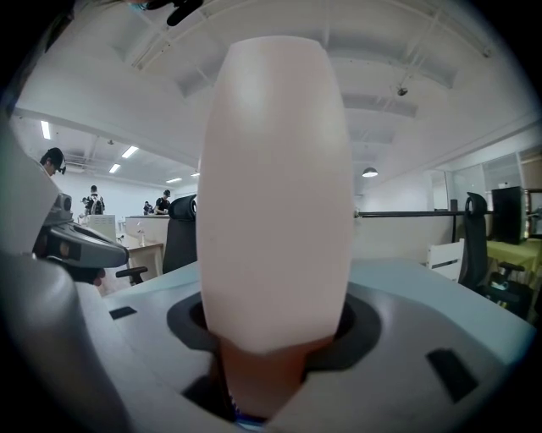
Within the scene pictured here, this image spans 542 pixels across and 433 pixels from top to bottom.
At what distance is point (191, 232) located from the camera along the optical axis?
2.287 feet

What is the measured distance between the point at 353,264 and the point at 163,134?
3.24 meters

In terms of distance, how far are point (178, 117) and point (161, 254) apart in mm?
2626

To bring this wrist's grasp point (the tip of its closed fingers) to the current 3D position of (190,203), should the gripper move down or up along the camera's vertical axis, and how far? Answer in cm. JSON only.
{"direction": "up", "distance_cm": 11.3}

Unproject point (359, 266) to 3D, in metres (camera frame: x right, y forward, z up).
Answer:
(0.421, 0.517, -0.257)

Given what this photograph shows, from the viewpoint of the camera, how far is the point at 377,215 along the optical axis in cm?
57.5

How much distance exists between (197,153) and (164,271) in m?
2.91

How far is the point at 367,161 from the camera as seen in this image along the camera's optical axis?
3.86m

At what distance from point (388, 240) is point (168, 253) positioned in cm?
142.0

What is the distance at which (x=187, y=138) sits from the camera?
226.7 cm

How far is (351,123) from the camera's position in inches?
105.30

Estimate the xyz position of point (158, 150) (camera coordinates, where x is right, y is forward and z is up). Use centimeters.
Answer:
(-212.0, 177.9, 119.1)

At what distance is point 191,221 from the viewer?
28.37 inches

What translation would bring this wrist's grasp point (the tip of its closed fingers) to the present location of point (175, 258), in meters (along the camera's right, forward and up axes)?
(-0.635, 0.604, -0.248)

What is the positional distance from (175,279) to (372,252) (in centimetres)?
95.4

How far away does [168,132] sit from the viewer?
180.6 cm

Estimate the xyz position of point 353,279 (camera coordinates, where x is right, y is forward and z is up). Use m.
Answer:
(0.316, 0.412, -0.256)

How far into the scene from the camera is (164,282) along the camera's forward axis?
14.63 inches

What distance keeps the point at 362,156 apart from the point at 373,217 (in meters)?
4.67

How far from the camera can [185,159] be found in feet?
7.97
